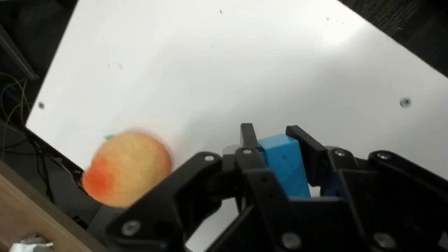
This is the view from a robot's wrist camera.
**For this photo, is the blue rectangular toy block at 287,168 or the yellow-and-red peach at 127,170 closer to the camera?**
blue rectangular toy block

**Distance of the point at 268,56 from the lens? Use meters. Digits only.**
0.234

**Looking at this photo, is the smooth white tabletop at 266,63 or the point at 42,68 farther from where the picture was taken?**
point at 42,68

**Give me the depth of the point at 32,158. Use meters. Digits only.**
1.301

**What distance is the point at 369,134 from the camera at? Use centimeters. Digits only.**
23.0

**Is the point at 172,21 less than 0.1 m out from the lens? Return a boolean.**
False

